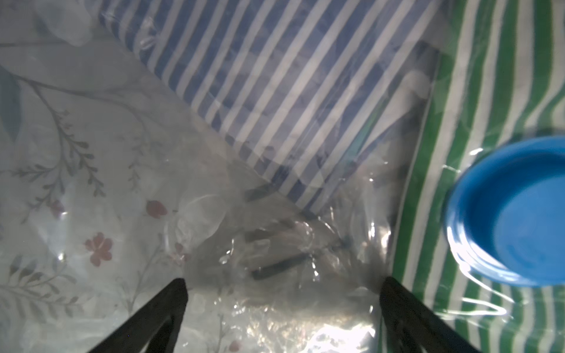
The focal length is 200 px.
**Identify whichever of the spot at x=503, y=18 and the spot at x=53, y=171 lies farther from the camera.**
The spot at x=53, y=171.

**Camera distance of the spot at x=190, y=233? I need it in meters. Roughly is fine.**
0.11 meters.

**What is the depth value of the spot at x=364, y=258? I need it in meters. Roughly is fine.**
0.10 meters.

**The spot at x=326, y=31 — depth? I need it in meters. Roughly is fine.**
0.09 meters.

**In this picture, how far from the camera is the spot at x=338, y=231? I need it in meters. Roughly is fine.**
0.10 meters.

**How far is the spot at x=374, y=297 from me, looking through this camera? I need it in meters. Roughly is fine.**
0.10 meters.

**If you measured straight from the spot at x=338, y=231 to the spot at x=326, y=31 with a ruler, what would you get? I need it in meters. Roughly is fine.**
0.09 meters.

